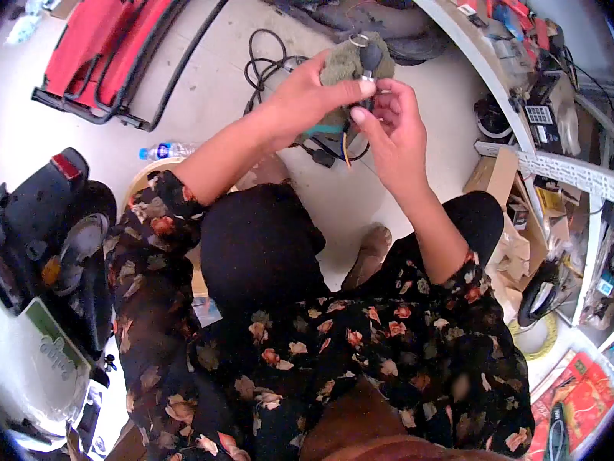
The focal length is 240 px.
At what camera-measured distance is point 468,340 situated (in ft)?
0.651

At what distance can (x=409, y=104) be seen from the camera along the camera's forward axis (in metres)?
0.202

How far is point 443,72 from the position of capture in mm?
577

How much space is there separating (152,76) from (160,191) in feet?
1.869

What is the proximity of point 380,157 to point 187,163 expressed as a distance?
0.662ft

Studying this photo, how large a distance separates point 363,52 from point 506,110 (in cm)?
52.9

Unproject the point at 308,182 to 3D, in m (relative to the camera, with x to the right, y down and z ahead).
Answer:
(0.005, -0.140, 0.676)

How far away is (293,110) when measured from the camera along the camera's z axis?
0.199 metres

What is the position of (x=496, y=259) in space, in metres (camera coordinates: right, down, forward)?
(0.921, 0.151, 0.871)

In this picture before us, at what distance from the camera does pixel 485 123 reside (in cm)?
57.5

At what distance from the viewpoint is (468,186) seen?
26.85 inches

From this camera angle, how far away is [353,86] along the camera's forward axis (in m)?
0.193

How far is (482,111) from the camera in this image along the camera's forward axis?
1.840ft

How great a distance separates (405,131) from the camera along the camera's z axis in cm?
20.9

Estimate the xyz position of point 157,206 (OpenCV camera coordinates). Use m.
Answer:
(-0.158, -0.024, 0.213)
